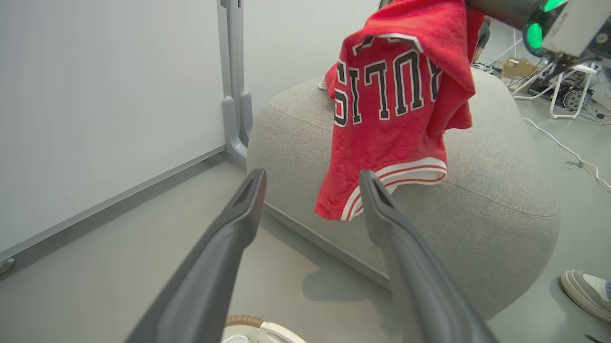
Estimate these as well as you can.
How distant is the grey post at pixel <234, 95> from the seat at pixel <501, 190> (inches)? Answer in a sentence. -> The vector from the seat at pixel <501, 190> to the grey post at pixel <234, 95> has a length of 26.5 inches.
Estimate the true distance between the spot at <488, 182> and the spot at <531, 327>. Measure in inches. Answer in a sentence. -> The straight-line distance between the spot at <488, 182> and the spot at <531, 327> is 17.2 inches.
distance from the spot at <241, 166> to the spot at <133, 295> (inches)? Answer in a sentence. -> The direct distance between the spot at <241, 166> and the spot at <133, 295> works out to 17.9 inches.
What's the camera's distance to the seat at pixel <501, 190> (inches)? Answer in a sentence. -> The scene depth at the seat at pixel <501, 190> is 12.4 inches.
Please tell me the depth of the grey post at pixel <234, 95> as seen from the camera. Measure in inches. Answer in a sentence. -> The range from the camera to the grey post at pixel <234, 95> is 27.7 inches.
